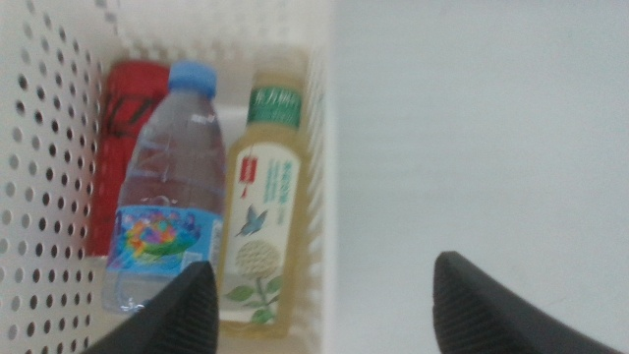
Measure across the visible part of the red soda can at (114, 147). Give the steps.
True size ≈ 12.0 cm
Edges: (90, 213), (146, 61)
Size in the image = √((146 - 90)² + (213 - 61)²) = 162 px
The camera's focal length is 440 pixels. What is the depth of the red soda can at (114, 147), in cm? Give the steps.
Depth = focal length × true size / size in the image = 440 × 12.0 / 162 = 32.6 cm
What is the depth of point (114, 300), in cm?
25.0
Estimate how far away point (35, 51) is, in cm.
26.4
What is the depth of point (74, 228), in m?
0.298
